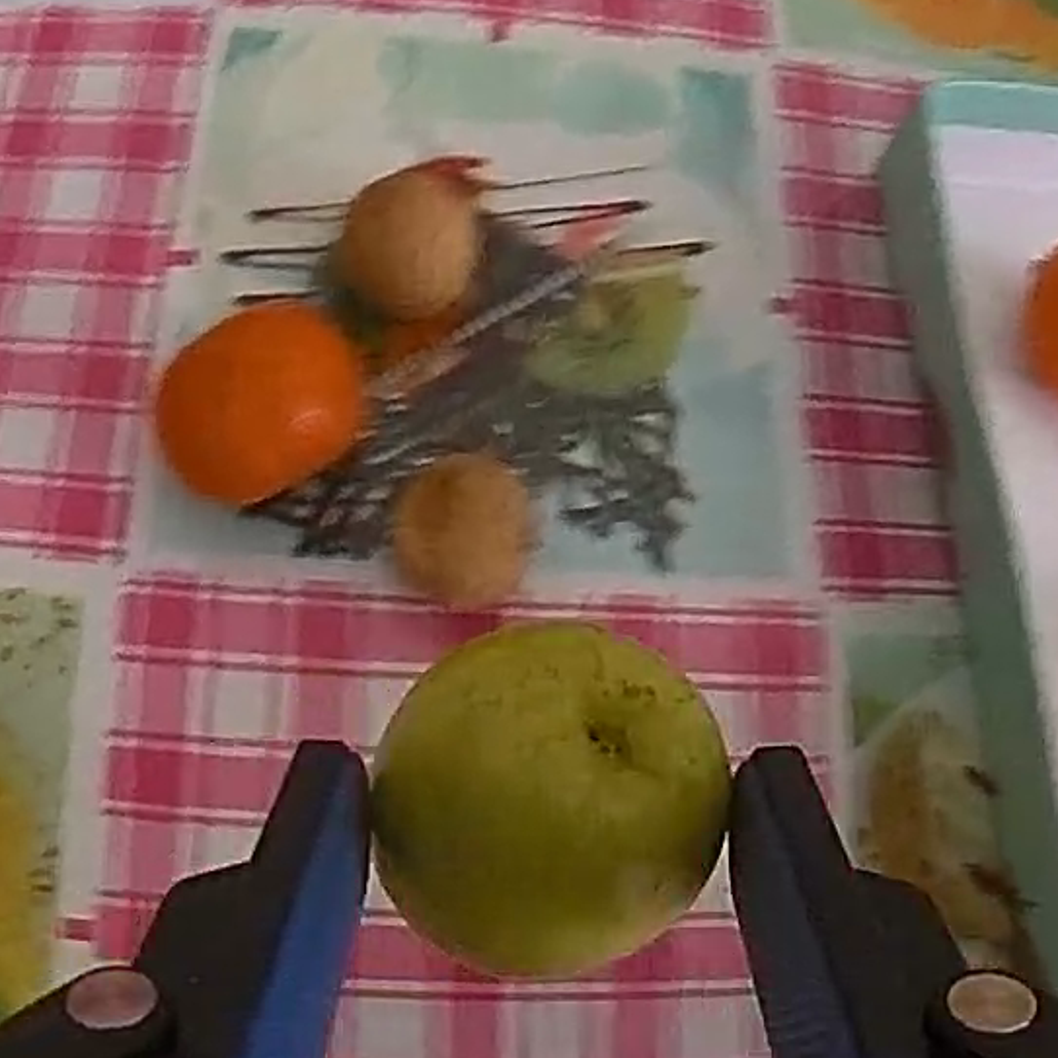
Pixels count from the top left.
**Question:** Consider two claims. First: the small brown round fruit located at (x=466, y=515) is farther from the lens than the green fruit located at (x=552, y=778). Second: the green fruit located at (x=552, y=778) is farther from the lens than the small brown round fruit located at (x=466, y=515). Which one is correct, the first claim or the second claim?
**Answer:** the first claim

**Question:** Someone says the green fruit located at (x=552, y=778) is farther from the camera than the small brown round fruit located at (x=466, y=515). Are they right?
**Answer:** no

